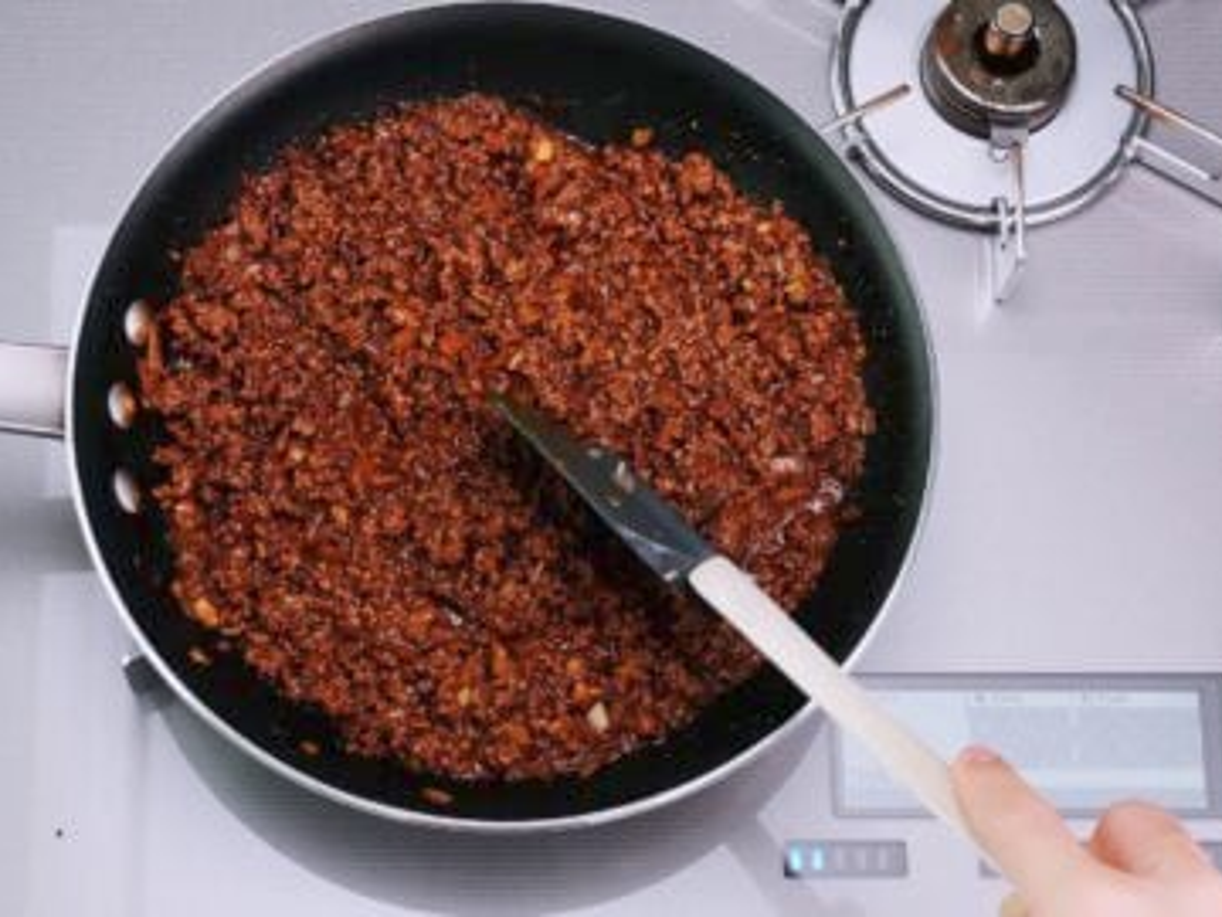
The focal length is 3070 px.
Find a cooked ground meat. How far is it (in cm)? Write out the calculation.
Pixel: (432, 477)
Opposite edges: (161, 490), (860, 368)
Apparent span = √((860 − 161)² + (490 − 368)²) = 710 px
Physical span ≈ 23.4 cm
Depth = focal length × physical span ÷ apparent span = 3070 × 23.4 ÷ 710 = 101.2 cm
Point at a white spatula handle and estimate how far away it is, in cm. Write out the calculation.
Pixel: (826, 684)
Opposite edges: (700, 565), (969, 837)
Apparent span = √((969 − 700)² + (837 − 565)²) = 383 px
Physical span ≈ 11.1 cm
Depth = focal length × physical span ÷ apparent span = 3070 × 11.1 ÷ 383 = 89.0 cm
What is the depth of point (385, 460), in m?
1.007
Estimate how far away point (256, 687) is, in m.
1.009
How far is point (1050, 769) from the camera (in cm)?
104.2
